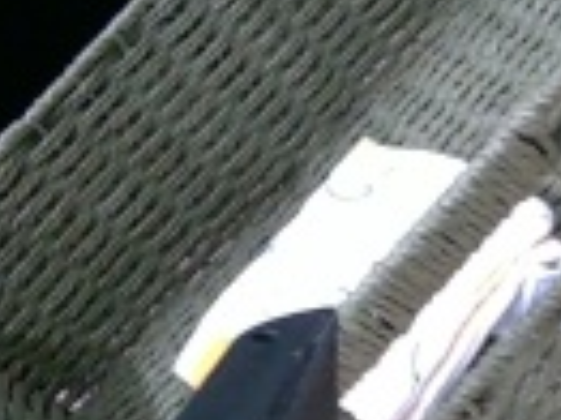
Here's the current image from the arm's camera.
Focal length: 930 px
**Question:** What depth would a depth sensor at the camera report for the spot at pixel (x=353, y=19)? Roughly is fine.
**Answer:** 0.47 m.

**Question:** If you stretched a string from the spot at pixel (x=558, y=246) straight to the spot at pixel (x=353, y=19), how long would it be? Roughly is fine.
**Answer:** 0.19 m.

**Question:** How far off is the spot at pixel (x=32, y=62) from whoever took this picture? Roughly is fine.
**Answer:** 1.02 m.

**Question:** is the camera less than 0.3 m away from the spot at pixel (x=336, y=70)
**Answer:** Nope.

**Question:** how far away is the spot at pixel (x=477, y=387) from the spot at pixel (x=32, y=62)
Roughly is fine.
**Answer:** 0.85 m.

**Question:** Distance of the spot at pixel (x=477, y=387) from the lens? Roughly is fine.
**Answer:** 0.24 m.

